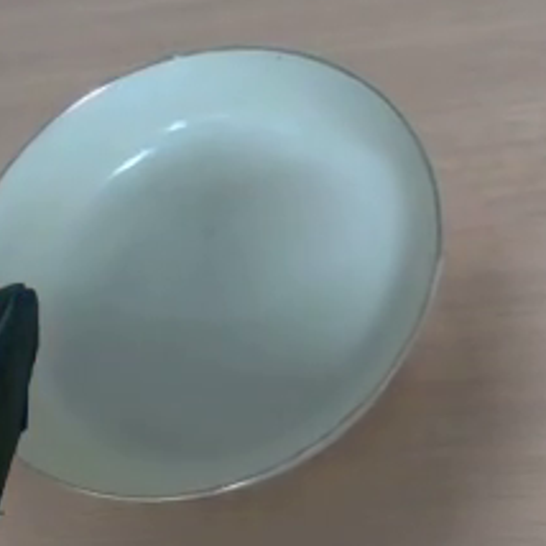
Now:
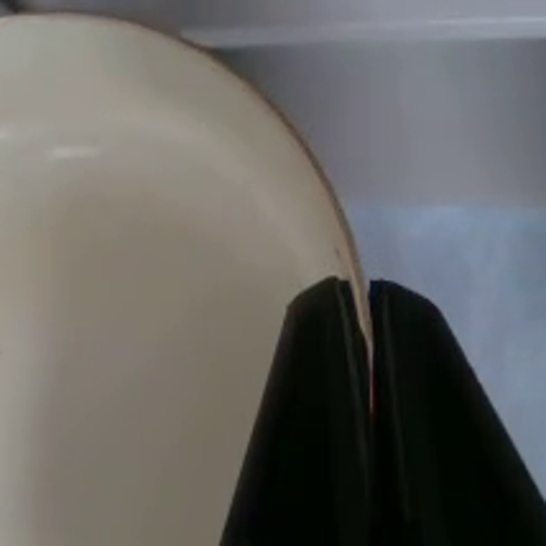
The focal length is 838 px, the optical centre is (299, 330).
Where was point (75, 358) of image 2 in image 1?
out of view
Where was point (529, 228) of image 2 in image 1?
out of view
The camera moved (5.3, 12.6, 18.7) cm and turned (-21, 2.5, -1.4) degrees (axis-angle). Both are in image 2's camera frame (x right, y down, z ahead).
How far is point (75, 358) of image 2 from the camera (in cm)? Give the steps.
In image 1: out of view, so can't triangulate
Depth by eye ≈ 17.9 cm
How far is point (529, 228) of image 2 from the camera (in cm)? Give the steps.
In image 1: out of view, so can't triangulate
Depth by eye ≈ 77.9 cm
